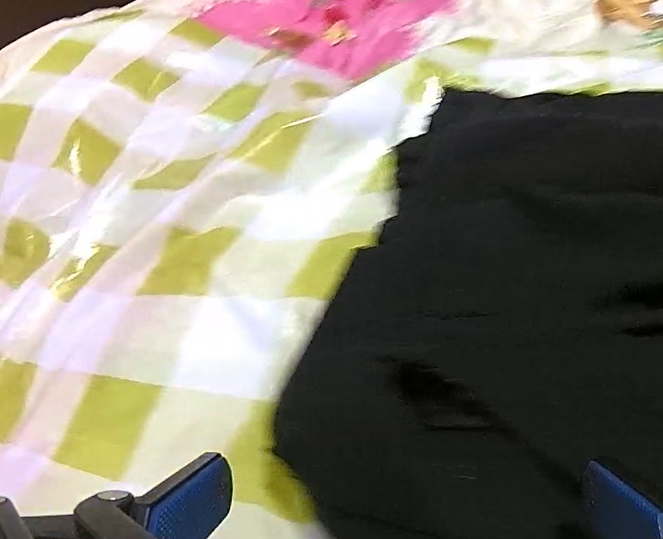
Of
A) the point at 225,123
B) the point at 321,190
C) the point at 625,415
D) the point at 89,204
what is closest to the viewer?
the point at 625,415

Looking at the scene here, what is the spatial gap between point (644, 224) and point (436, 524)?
0.523 ft

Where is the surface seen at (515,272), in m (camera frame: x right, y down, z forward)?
(0.080, 0.001, 0.236)

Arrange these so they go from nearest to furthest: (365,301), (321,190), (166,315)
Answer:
(365,301) → (166,315) → (321,190)

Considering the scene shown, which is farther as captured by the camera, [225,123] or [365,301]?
[225,123]

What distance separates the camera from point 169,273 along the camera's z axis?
34.2 centimetres

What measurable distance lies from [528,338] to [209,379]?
0.505 ft

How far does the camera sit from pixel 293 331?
0.279 m

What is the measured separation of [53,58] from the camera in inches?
21.05

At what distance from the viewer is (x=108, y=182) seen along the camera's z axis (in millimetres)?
468

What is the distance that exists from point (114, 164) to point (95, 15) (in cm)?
29.7

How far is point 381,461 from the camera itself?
0.593ft

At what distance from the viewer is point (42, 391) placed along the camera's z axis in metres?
0.310

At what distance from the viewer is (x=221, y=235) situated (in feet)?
1.159

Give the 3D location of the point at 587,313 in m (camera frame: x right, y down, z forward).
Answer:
(0.102, 0.016, 0.209)

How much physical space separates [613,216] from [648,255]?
0.094ft

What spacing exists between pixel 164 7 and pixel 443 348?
0.635m

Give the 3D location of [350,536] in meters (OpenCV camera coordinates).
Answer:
(0.004, 0.087, 0.170)

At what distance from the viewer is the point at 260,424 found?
242 millimetres

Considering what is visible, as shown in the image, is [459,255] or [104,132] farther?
[104,132]

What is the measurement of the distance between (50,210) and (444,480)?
1.358ft

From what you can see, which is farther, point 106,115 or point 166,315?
point 106,115

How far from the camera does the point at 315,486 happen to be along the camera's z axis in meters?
0.183
